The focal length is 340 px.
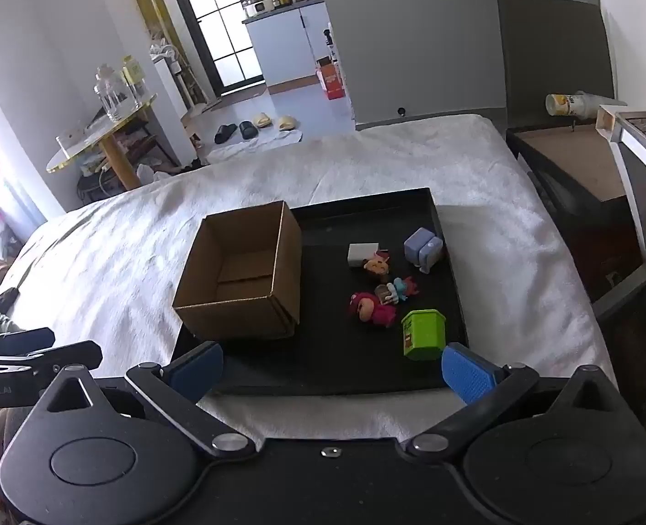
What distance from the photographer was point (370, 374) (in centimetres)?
41.8

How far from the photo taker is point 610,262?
0.62 m

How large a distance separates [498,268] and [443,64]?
61.08 inches

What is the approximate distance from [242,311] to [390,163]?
49.7 cm

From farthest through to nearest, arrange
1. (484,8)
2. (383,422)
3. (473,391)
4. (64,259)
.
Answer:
(484,8), (64,259), (383,422), (473,391)

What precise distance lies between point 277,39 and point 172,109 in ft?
4.01

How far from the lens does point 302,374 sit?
0.44 meters

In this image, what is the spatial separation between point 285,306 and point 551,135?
79.0 centimetres

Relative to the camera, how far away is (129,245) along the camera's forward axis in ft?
2.75

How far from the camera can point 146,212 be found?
94.4 centimetres

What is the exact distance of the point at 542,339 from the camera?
0.37 meters

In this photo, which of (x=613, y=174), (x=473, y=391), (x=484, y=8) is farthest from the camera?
(x=484, y=8)

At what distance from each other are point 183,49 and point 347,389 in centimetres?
385.0

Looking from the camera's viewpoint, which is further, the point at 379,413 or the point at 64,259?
the point at 64,259

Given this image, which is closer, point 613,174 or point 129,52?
point 613,174

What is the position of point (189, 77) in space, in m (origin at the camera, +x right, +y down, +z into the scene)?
(-1.458, -1.986, 3.083)

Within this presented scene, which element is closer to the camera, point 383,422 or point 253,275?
point 383,422

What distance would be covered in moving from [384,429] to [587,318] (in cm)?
31.6

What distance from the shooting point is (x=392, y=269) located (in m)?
0.53

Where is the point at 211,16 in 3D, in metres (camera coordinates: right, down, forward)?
(-1.176, -2.545, 2.716)

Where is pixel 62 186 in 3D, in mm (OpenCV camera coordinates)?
(-1537, -443, 1538)

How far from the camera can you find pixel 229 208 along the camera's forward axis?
805mm

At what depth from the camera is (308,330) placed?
0.49 m
